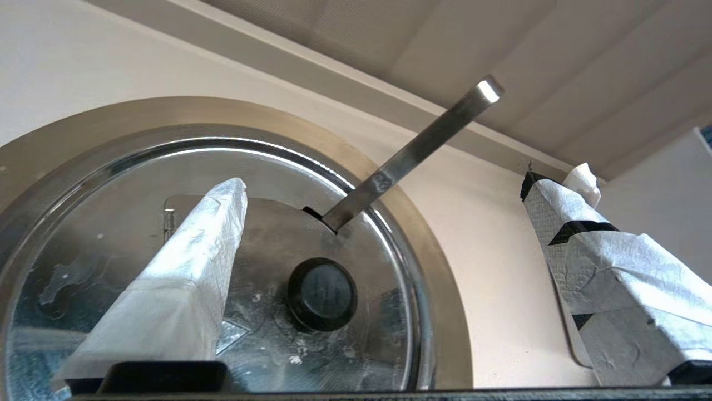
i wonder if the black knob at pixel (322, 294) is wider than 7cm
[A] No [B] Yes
A
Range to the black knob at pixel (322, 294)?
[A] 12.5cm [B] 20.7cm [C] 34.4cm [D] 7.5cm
B
